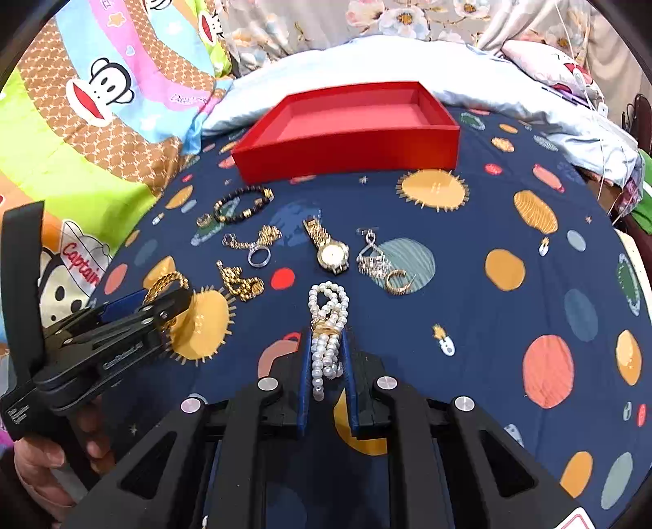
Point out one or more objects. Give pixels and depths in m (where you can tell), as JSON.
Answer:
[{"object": "red box", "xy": [346, 134], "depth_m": 0.212}, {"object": "pearl bracelet", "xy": [327, 326]}]

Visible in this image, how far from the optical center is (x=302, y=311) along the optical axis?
6.60 inches

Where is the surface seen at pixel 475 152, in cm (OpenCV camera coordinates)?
(17.8, -14.5, 24.0)

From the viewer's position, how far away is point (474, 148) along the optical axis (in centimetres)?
24.6

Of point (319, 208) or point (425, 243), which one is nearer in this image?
point (425, 243)

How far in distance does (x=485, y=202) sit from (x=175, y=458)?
0.849 feet

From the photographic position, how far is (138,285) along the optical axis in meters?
0.223

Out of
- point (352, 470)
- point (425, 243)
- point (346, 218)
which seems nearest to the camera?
point (352, 470)

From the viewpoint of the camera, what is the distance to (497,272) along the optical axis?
0.151 m

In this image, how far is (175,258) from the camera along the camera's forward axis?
23.2 cm

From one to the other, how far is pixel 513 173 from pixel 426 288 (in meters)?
0.194

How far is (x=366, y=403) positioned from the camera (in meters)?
0.069

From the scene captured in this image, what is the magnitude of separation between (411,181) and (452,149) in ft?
0.181

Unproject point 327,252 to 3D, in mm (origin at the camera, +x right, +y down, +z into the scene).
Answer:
(0, -15, 183)

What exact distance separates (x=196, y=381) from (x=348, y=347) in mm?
123

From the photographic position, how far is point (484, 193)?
197 mm

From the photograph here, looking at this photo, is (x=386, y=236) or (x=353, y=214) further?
(x=353, y=214)

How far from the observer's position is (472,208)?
0.620 feet
